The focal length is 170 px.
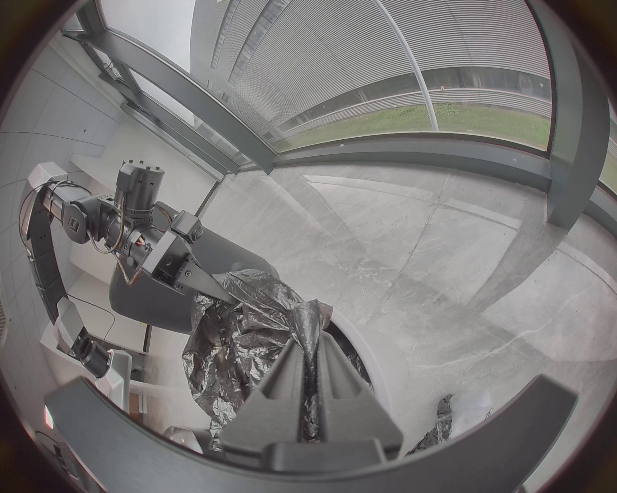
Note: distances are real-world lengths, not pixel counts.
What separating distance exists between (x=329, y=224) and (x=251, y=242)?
490 millimetres

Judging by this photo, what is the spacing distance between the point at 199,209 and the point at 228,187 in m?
1.468

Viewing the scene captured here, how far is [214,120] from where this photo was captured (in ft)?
2.795

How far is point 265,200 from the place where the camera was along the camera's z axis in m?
0.993

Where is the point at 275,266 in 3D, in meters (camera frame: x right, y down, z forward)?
(-0.125, 0.073, 0.624)

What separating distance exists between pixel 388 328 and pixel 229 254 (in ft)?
1.375

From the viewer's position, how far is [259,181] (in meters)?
1.289

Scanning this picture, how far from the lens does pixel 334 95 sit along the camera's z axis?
1.437 ft

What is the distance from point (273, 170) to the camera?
118.8 centimetres

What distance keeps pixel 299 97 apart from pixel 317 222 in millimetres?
514

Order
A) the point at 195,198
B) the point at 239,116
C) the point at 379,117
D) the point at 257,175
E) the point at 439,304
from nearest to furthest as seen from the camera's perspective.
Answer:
the point at 439,304, the point at 379,117, the point at 239,116, the point at 257,175, the point at 195,198

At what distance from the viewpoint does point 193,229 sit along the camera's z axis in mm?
186

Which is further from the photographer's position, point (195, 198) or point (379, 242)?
point (195, 198)

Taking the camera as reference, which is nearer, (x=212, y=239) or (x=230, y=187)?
(x=212, y=239)

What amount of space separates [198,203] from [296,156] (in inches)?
125.35

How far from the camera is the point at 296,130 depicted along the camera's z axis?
75.6cm

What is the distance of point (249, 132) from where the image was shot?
99.3 centimetres

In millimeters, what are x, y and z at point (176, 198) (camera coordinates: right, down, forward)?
(-2684, -983, 2792)

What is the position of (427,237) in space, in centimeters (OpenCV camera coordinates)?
(26.4, -2.1, 32.1)

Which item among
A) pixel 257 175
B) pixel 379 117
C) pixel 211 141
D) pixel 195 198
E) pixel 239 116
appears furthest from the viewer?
pixel 195 198

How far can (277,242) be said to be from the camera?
692 millimetres

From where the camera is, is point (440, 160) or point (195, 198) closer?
point (440, 160)

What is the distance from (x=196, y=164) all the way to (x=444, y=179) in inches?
157.99
